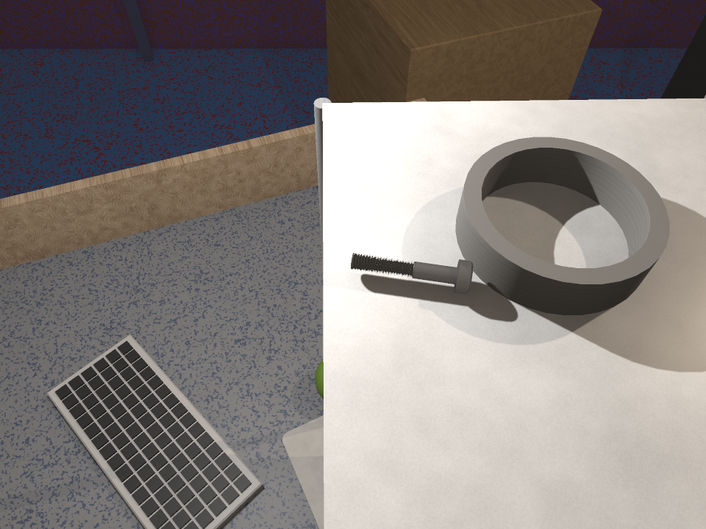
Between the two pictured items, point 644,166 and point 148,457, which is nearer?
point 644,166

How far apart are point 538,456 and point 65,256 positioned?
2.921 feet

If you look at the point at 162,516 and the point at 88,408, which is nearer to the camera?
the point at 162,516

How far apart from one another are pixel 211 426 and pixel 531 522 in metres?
0.599

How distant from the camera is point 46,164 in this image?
2208 millimetres

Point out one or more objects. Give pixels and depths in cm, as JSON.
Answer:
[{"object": "bolt", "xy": [420, 270], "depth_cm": 24.7}]

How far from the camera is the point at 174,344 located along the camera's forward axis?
0.812 meters

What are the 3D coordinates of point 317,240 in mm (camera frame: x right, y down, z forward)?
(-60, -40, 935)

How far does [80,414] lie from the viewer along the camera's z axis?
2.391 ft

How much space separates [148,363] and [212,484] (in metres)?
0.201

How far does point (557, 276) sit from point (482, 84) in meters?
1.461

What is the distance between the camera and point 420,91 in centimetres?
149.9

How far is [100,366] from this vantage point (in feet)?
2.528

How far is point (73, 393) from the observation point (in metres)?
0.749

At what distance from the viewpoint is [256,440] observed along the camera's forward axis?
2.387 ft

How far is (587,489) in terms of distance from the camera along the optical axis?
20.1 centimetres

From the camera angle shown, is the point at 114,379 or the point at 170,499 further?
the point at 114,379

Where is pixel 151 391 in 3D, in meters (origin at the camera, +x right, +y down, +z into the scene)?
(-0.274, 0.174, 0.752)
